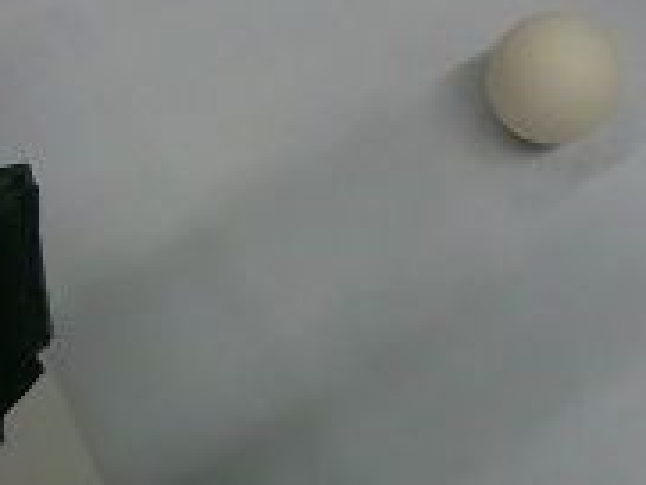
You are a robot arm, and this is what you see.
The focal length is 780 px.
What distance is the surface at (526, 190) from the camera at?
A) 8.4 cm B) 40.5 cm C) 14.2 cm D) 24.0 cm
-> D
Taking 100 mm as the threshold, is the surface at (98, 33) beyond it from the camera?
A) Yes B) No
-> A
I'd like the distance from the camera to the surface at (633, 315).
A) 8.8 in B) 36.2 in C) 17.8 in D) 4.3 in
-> A
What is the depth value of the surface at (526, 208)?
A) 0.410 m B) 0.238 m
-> B
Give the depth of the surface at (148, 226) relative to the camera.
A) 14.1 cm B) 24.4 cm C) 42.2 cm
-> B
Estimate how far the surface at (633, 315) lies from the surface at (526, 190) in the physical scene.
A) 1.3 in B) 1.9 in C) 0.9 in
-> B
